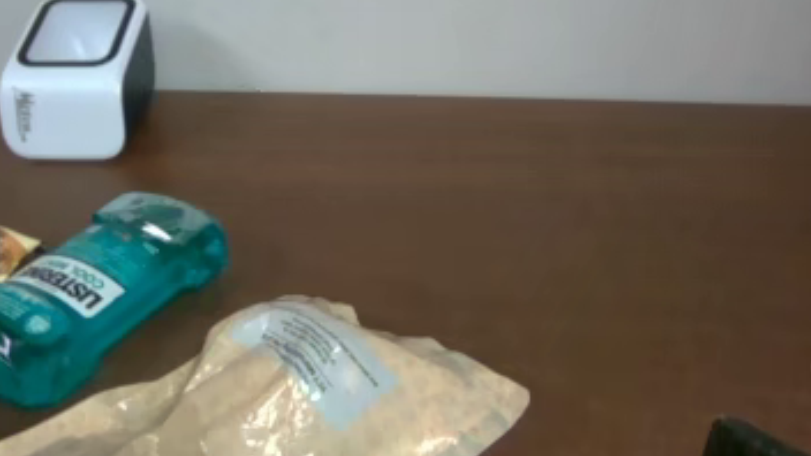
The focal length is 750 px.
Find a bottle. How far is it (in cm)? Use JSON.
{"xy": [33, 328], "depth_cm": 32.3}
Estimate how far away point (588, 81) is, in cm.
60.3
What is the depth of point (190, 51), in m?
0.632
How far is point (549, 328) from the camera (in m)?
0.372
